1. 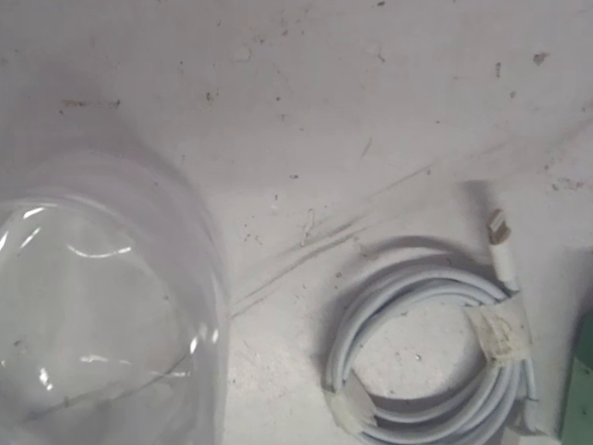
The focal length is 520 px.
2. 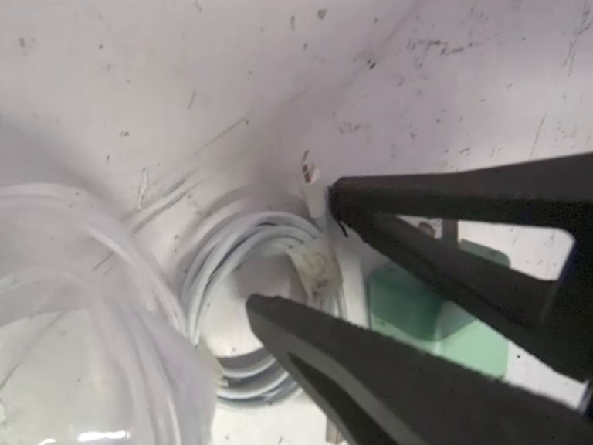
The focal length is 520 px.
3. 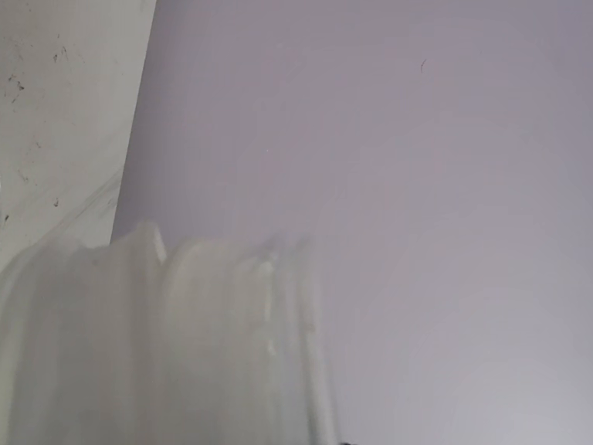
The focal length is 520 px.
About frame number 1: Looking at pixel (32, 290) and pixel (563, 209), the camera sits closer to pixel (32, 290).
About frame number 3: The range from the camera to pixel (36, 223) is 19 inches.
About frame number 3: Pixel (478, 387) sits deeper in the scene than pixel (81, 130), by 9 inches.
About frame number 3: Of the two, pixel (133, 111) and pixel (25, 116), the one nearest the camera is pixel (25, 116).
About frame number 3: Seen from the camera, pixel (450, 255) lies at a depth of 31 inches.
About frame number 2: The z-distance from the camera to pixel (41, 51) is 4 inches.
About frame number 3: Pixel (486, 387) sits 31 inches from the camera.
